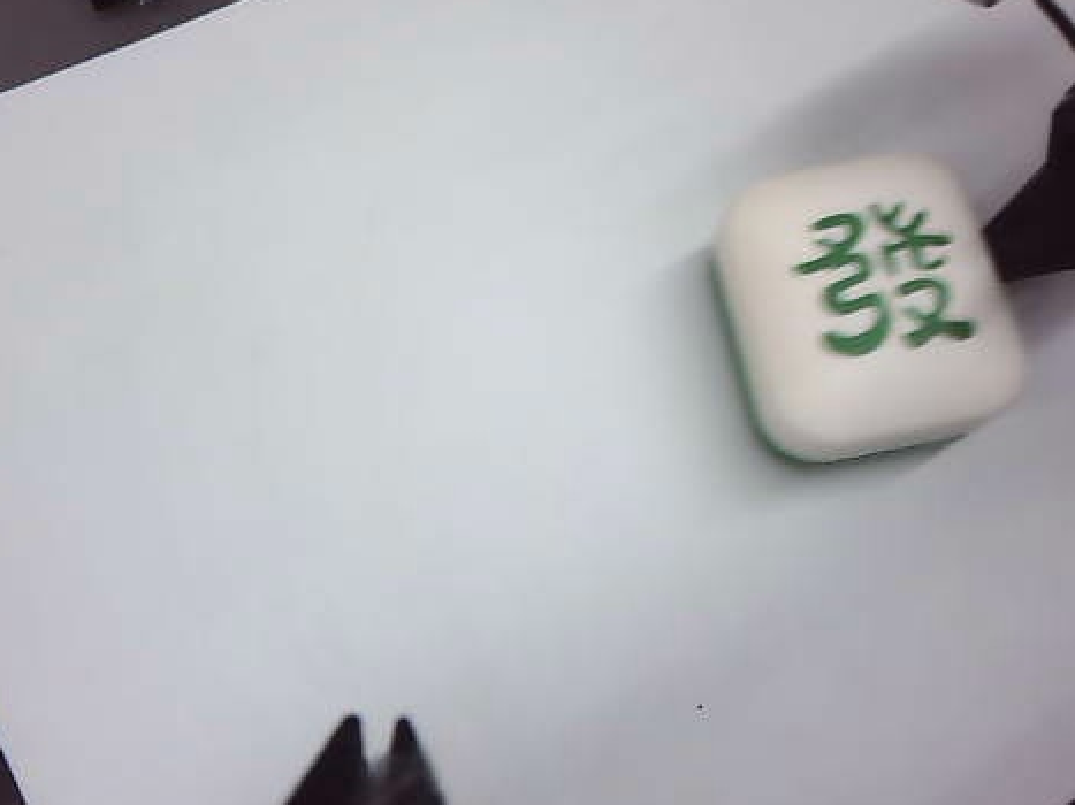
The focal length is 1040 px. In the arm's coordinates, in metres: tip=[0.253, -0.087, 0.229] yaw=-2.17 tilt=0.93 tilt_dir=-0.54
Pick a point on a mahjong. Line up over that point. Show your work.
Mahjong: pixel (868, 309)
Going straight down, the gripper lands at: (502, 794)
Gap right in the picture ~ 0.124 m
Gap up in the picture ~ 0.153 m
Picture right, in the arm's axes = (cos(yaw), sin(yaw)) = (cos(-2.17), sin(-2.17)) = (-0.564, -0.826)
Picture up, in the arm's axes = (-sin(yaw), cos(yaw)) = (0.826, -0.564)
Move = gap right * picture right + gap up * picture up = 0.124 * (-0.564, -0.826) + 0.153 * (0.826, -0.564) = (0.056, -0.189) m
Goal = tip + move = (0.253, -0.087) + (0.056, -0.189) = (0.309, -0.276) m
Distance to move = sqrt(0.056**2 + (-0.189)**2) = 0.197 m
Lined up before the move (within 0.02 m)? 0.197 >= 0.02, so no
